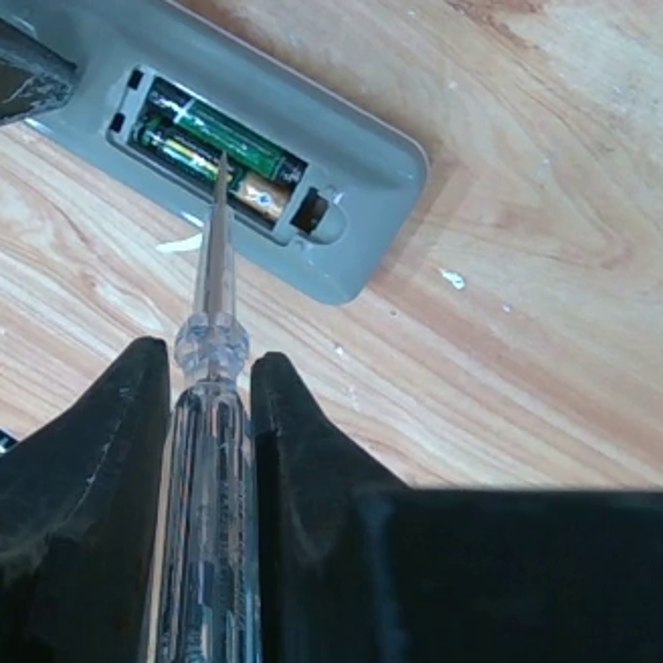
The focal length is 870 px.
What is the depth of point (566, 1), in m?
0.202
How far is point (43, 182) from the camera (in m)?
0.266
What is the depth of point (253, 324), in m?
0.260
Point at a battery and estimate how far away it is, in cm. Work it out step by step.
Pixel: (184, 110)
Edge pixels: (150, 90), (299, 179)
Size in the image = sqrt((299 - 150)^2 + (179 - 90)^2) = 174 px
Physical size: about 4.4 cm
Distance = focal length * physical size / size in the image = 870 * 4.4 / 174 = 22.0 cm
